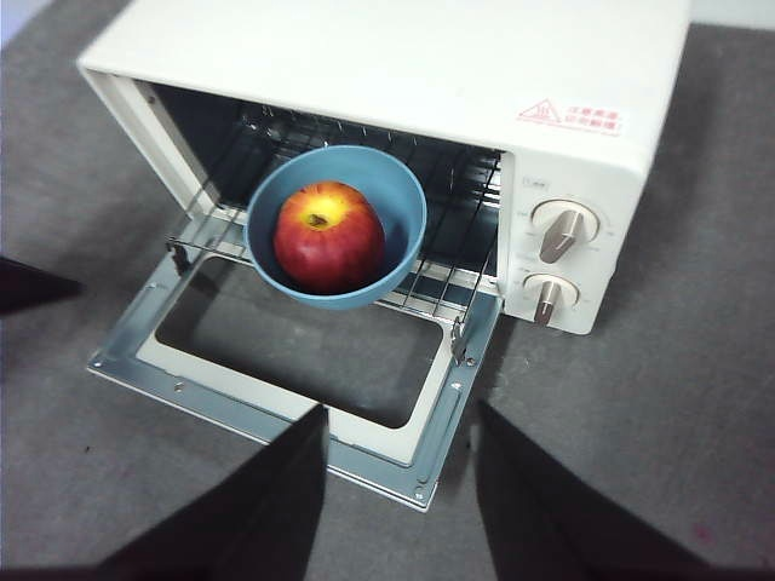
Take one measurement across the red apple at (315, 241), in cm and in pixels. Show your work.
Actual size: about 6.8 cm
Opposite edges: (276, 253), (379, 222)
Size in the image = sqrt((379 - 276)^2 + (253 - 222)^2) = 108 px
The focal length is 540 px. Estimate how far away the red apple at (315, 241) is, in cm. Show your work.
Distance = focal length * actual size / size in the image = 540 * 6.8 / 108 = 34.0 cm
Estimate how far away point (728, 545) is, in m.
0.348
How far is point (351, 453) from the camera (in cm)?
38.8
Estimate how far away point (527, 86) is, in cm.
29.2
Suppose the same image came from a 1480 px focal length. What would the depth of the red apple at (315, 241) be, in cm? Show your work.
Distance = focal length * actual size / size in the image = 1480 * 6.8 / 108 = 93.2 cm
